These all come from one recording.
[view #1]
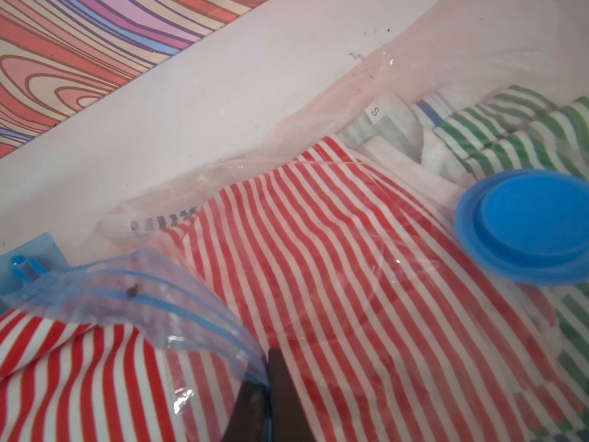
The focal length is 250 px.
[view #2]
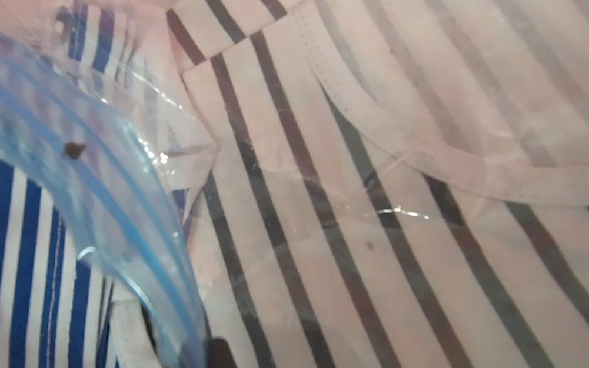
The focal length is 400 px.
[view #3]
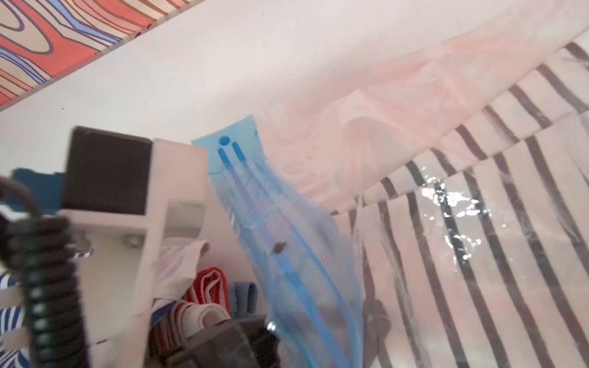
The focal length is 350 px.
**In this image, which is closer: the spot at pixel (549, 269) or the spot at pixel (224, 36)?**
The spot at pixel (549, 269)

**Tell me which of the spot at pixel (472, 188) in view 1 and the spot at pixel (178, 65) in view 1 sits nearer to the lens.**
The spot at pixel (472, 188) in view 1

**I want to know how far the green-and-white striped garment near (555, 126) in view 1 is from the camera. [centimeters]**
18.6 centimetres

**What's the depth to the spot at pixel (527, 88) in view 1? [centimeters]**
20.7 centimetres

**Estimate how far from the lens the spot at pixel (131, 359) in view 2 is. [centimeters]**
14.7 centimetres

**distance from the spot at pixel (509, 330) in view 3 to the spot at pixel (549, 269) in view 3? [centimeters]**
3.6 centimetres

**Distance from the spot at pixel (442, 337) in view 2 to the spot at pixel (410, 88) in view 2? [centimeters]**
7.8 centimetres

